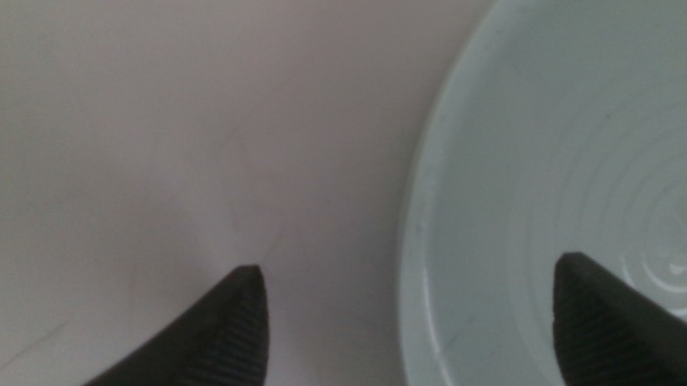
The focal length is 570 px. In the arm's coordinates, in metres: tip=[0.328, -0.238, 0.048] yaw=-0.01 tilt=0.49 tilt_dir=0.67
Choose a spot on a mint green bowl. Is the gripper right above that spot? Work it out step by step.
Mint green bowl: at (622, 123)
Where the gripper would land: (385, 287)
Gap right in the image ~ 0.072 m
Gap up in the image ~ 0.037 m
Image right, in the arm's axes = (cos(yaw), sin(yaw)) = (cos(-0.01), sin(-0.01)) = (1.000, -0.010)
Image up, in the arm's axes = (-sin(yaw), cos(yaw)) = (0.010, 1.000)
Move = gap right * image right + gap up * image up = 0.072 * (1.000, -0.010) + 0.037 * (0.010, 1.000) = (0.072, 0.036) m
Goal = tip + move = (0.328, -0.238) + (0.072, 0.036) = (0.400, -0.202) m
Length of the move = sqrt(0.072**2 + 0.036**2) = 0.080 m
Lined up (within 0.02 m)? 0.080 >= 0.02, so no
